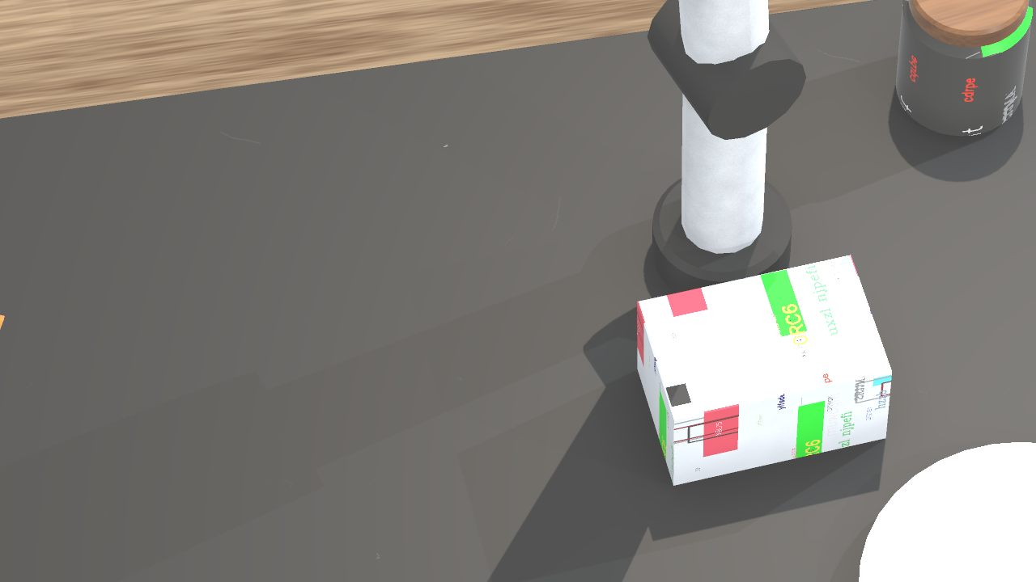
distance camera to the box located at x=762, y=369:
214 centimeters
the point at x=695, y=267 z-depth:
222 centimeters
the point at x=755, y=211 depth:
221 centimeters
the point at x=108, y=245 camera depth:
229 centimeters
depth at the point at x=720, y=218:
220 centimeters
the point at x=803, y=413 z-depth:
215 centimeters
camera depth of the point at x=875, y=571:
213 centimeters
